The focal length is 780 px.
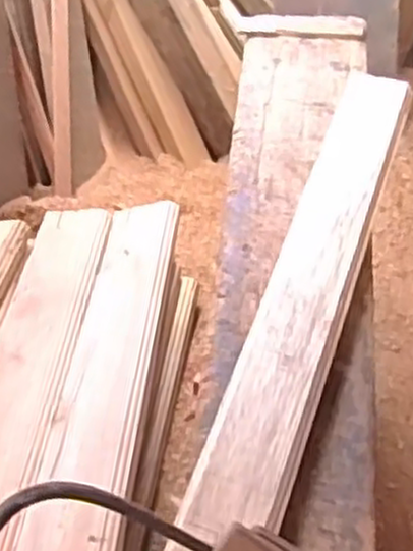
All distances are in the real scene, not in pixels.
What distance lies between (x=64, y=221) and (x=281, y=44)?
0.43m

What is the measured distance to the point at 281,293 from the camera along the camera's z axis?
88.2 cm

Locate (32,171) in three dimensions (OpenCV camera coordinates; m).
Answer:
(-0.317, -0.189, 1.379)

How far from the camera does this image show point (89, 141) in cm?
147.1

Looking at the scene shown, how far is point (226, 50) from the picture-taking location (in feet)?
5.36

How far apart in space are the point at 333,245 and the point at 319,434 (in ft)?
0.71

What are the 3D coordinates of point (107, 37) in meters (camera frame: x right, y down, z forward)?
(-0.194, -0.467, 1.473)

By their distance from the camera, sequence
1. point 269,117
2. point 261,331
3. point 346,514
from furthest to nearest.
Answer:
point 269,117
point 261,331
point 346,514

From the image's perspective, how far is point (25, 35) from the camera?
1348 millimetres

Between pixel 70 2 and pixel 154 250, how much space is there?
53.3 cm

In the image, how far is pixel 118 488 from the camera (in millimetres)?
833

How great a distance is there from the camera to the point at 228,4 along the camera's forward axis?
67.32 inches

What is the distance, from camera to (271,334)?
848 millimetres

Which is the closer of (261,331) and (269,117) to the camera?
(261,331)

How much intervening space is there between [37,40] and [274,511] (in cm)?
94.0

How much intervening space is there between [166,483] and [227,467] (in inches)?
8.10

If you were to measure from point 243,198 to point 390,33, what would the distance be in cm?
84.9

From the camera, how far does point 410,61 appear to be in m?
1.95

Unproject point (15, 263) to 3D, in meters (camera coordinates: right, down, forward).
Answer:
(-0.272, -0.018, 1.091)

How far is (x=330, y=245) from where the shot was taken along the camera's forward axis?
0.91m

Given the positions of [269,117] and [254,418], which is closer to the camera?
[254,418]

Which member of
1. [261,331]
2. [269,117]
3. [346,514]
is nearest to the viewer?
[346,514]

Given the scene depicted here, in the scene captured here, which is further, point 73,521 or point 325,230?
point 325,230
